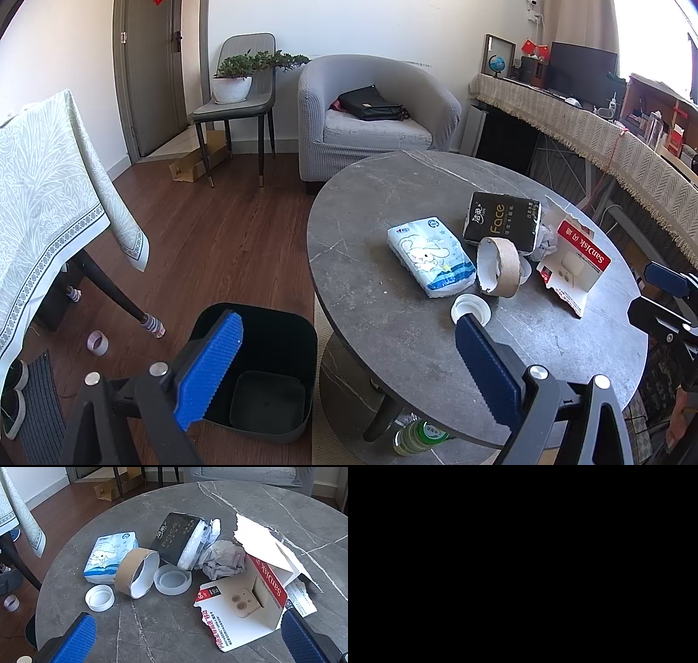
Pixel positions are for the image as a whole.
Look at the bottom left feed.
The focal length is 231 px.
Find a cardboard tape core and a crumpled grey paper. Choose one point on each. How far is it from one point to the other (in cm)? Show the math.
Cardboard tape core: at (135, 571), depth ≈ 21.2 cm
Crumpled grey paper: at (222, 560), depth ≈ 22.0 cm
Offset across the image ≈ 8.3 cm
Depth offset = 22.0 - 21.2 = 0.8 cm
Distance = √(offset across the image² + depth offset²) = √(8.3² + 0.8²) = 8.3 cm
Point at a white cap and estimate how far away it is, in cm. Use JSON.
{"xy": [99, 598], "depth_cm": 23.1}
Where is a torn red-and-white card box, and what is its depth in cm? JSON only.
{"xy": [247, 603], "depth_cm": 21.0}
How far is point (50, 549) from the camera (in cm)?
124.8
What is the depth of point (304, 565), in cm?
25.1
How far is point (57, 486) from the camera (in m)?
2.095
